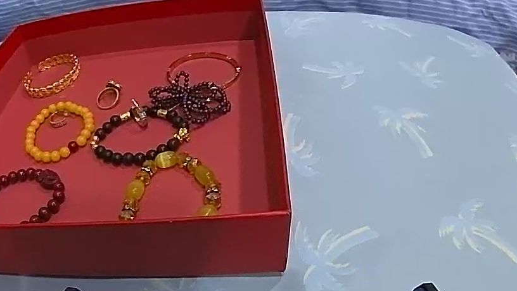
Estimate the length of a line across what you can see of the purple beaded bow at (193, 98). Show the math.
Physical size ≈ 5.0 cm
Edges: (163, 85), (225, 113)
Apparent size = √((225 - 163)² + (113 - 85)²) = 68 px
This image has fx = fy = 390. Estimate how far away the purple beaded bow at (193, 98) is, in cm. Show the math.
Depth = focal length × physical size / apparent size = 390 × 5.0 / 68 = 28.7 cm
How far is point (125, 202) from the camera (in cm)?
21.8
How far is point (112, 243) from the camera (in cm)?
16.6
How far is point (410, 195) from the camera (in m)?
0.223
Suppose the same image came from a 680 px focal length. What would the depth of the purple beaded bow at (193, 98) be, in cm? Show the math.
Depth = focal length × physical size / apparent size = 680 × 5.0 / 68 = 50.0 cm
